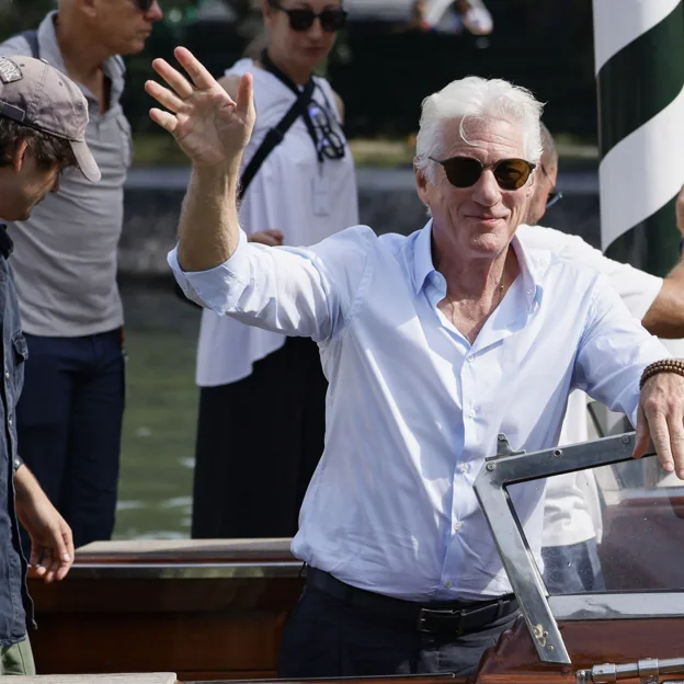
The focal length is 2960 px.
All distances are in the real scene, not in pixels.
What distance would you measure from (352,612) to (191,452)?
35.3 feet

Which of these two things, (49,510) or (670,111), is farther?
(670,111)

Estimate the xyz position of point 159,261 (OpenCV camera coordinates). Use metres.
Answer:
(-1.72, -0.76, 27.87)

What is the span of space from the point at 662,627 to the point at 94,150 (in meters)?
4.13

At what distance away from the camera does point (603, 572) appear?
15.0 feet

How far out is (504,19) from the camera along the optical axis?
41.0 meters

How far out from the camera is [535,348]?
4953 millimetres

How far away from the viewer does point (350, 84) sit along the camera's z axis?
3834 cm

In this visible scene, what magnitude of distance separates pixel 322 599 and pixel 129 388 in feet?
45.0

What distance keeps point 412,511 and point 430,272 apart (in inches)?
16.8

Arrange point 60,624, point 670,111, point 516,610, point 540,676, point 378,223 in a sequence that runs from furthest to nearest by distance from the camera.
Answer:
point 378,223
point 670,111
point 60,624
point 516,610
point 540,676

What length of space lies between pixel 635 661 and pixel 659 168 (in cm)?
369

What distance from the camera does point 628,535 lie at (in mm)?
4680

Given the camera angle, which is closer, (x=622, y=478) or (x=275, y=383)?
(x=622, y=478)

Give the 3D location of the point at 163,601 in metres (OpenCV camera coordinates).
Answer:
(-0.39, 0.57, 6.48)

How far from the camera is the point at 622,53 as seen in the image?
7.80 m

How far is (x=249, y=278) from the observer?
4.63 meters

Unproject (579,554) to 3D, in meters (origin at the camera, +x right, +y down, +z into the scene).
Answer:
(0.37, 0.33, 4.61)

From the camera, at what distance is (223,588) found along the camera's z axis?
6.50 metres

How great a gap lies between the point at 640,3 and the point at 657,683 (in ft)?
12.5

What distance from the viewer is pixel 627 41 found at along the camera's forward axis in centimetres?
774

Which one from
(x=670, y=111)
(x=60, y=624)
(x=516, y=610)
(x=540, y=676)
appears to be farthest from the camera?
(x=670, y=111)
